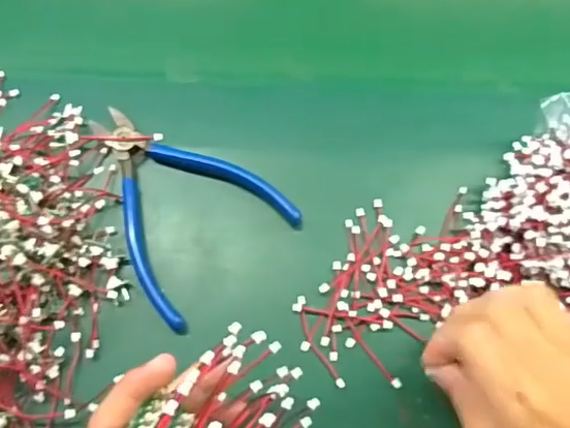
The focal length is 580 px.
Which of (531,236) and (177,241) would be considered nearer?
(531,236)

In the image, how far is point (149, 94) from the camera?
35.92 inches

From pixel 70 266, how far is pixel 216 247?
8.5 centimetres

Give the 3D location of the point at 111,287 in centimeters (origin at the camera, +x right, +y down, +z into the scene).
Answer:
(-10.2, 4.3, 34.2)

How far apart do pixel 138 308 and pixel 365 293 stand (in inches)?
5.33

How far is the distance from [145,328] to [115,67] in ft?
2.432

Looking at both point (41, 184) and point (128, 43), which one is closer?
point (41, 184)

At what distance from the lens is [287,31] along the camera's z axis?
39.45 inches

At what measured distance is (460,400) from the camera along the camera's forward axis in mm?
289

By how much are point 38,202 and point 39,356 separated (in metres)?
0.087

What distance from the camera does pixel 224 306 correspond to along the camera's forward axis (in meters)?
0.351

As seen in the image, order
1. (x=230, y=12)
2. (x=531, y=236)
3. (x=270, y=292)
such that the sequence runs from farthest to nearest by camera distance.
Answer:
(x=230, y=12) > (x=270, y=292) > (x=531, y=236)

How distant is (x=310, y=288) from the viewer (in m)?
0.358

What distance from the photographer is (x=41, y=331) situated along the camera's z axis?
0.335 meters

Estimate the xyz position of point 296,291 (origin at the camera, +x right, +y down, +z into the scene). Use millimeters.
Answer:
(7, 47, 359)

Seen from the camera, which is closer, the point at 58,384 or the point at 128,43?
the point at 58,384

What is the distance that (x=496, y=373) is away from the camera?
262 mm

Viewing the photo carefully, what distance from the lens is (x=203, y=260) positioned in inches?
14.04

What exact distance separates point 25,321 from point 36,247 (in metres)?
0.042

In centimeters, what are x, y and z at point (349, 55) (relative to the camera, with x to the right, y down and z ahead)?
(11.0, -27.1, 99.5)

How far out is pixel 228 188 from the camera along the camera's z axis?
0.379m

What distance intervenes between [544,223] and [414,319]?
9.1 cm

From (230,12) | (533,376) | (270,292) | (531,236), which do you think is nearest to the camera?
(533,376)
